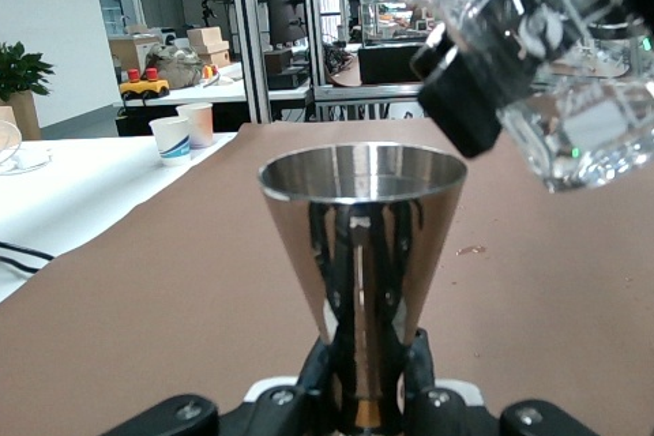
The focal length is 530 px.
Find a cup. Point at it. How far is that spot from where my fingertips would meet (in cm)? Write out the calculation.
Where the fingertips would meet: at (372, 376), depth ≈ 16.4 cm
Cup: at (170, 130), depth ≈ 99.1 cm
Ahead = object depth - fingertip depth = 99.1 - 16.4 = 82.7 cm
Right of the fingertips ≈ -43.3 cm
Down from the fingertips ≈ -15.1 cm
Straight-line distance = √(ahead² + right² + down²) = √(82.7² + (-43.3)² + (-15.1)²) = 94.6 cm
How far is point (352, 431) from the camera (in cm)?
13.3
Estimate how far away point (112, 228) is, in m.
0.689
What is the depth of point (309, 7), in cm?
173.8
